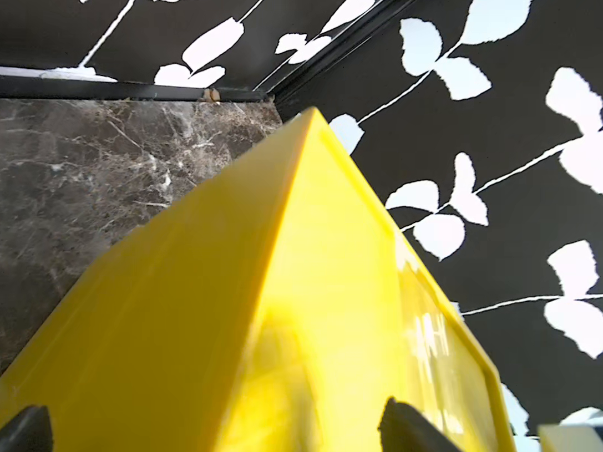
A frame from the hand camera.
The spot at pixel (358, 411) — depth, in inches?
Roughly 5.3 in from the viewpoint.
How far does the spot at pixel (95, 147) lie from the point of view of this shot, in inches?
Around 13.2 in.
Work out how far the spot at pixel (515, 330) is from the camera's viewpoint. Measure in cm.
The spot at pixel (515, 330) sits about 74.7 cm away.
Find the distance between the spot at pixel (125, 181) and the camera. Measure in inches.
Around 13.9 in.
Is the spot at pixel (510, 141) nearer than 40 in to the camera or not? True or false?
True.
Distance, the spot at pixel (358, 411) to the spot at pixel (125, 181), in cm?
approx 31.0 cm
